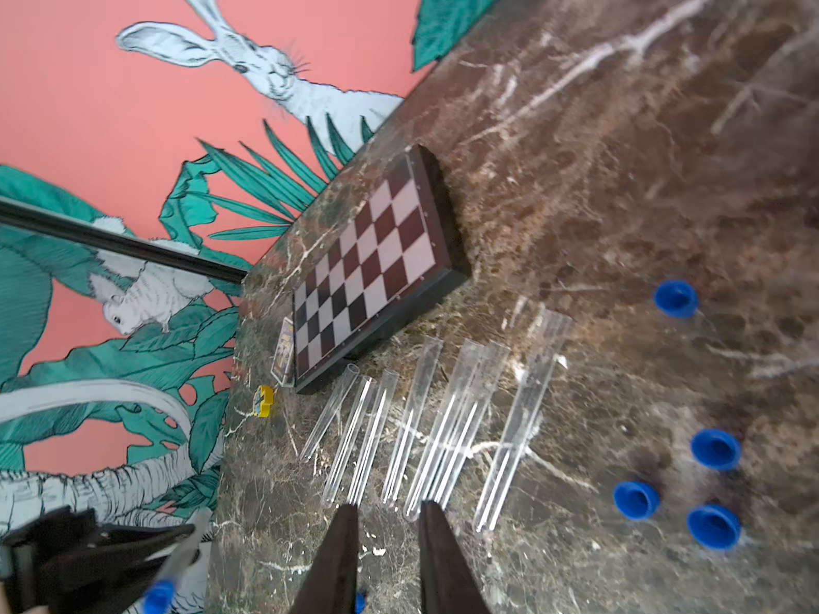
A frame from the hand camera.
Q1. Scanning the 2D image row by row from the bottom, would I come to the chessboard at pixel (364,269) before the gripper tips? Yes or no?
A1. no

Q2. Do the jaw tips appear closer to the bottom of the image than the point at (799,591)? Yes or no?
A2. no

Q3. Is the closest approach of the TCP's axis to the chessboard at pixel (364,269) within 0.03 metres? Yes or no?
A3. no

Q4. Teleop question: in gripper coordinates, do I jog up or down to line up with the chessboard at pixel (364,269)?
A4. down

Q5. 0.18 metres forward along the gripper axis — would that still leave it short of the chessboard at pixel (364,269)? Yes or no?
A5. yes

